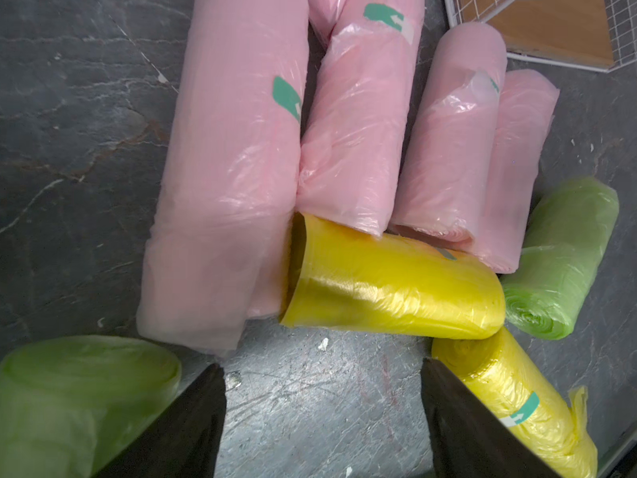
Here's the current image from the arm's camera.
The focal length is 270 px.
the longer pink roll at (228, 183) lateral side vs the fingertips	left
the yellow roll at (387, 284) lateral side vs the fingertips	right
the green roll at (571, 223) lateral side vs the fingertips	right
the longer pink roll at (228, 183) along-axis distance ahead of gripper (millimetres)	28
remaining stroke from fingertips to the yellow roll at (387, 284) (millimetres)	31
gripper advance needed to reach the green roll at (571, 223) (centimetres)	12.8
